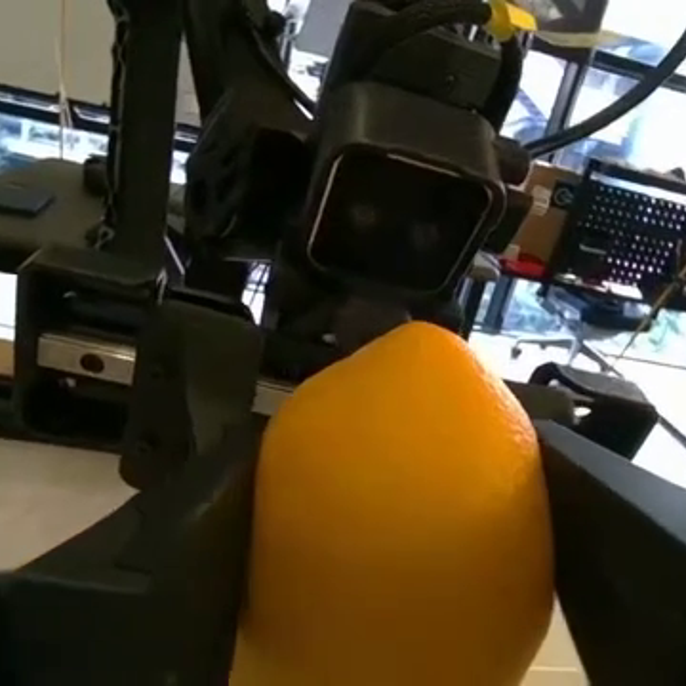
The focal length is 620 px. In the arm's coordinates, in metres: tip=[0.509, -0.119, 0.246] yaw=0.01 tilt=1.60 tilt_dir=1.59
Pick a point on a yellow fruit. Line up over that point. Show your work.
Yellow fruit: at (401, 591)
Spot straight below the gripper: (406, 448)
Offset right in the image: about -0.001 m
Offset up in the image: about -0.030 m
Image right, in the arm's axes = (cos(yaw), sin(yaw)) = (cos(0.01), sin(0.01)) = (1.000, 0.010)
Image up, in the arm's axes = (-sin(yaw), cos(yaw)) = (-0.010, 1.000)
Move = offset right * image right + offset up * image up = -0.001 * (1.000, 0.010) + (-0.030) * (-0.010, 1.000) = (-0.001, -0.030) m
Goal = tip + move = (0.509, -0.119) + (-0.001, -0.030) = (0.508, -0.149) m
Distance to move = sqrt((-0.001)^2 + (-0.030)^2) = 0.030 m
Lined up already (within 0.02 m)? 0.030 >= 0.02, so no
